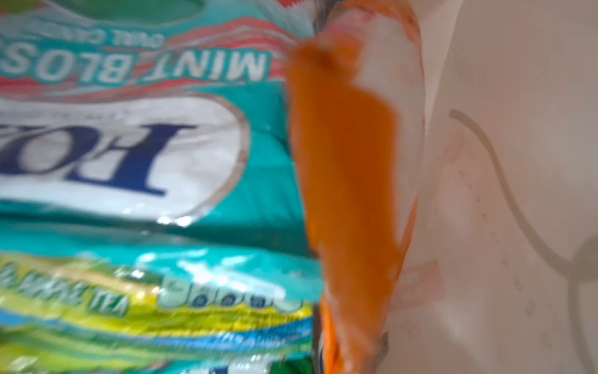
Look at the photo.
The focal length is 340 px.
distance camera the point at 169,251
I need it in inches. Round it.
~3 in
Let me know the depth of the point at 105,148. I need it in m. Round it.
~0.08 m
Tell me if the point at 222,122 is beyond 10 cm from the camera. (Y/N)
N
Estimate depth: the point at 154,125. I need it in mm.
~80 mm
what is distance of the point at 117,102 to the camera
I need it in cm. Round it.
~8 cm
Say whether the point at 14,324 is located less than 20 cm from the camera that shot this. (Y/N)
Y
